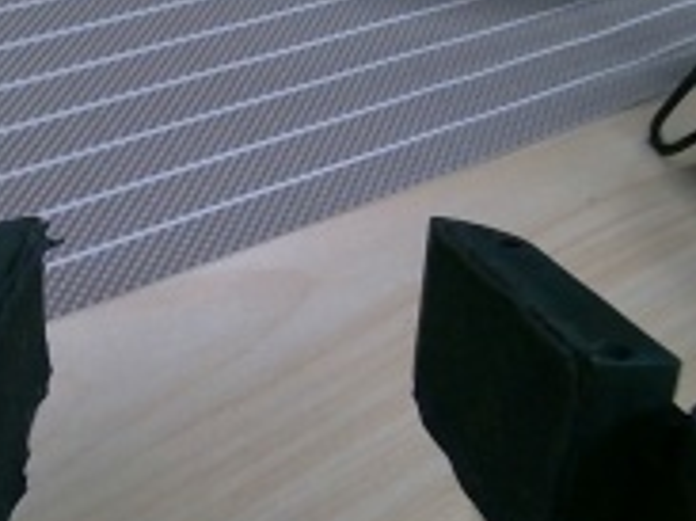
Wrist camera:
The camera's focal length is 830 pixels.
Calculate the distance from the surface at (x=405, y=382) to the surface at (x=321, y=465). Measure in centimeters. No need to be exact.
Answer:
3 cm.
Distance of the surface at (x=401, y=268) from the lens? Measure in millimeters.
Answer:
200 mm.
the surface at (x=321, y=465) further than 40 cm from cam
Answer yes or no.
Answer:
No.
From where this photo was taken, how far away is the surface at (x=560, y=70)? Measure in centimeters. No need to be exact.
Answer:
25 cm.
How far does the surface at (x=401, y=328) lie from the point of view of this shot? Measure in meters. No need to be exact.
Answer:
0.19 m.
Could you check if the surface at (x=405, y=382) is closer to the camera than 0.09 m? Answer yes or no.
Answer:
No.
